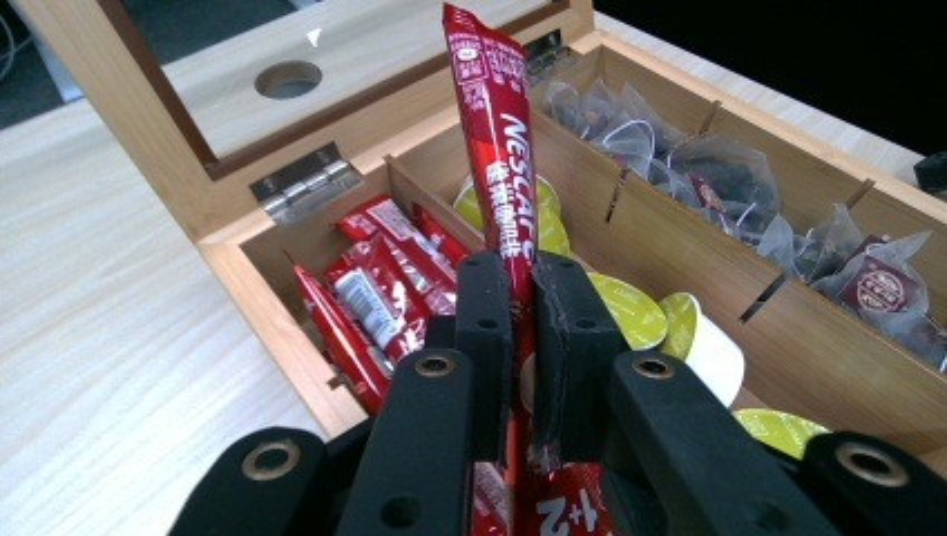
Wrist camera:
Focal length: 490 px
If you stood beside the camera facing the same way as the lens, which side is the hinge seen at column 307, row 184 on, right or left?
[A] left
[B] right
[A] left
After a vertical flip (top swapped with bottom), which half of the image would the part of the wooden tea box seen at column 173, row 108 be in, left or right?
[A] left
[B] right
[A] left
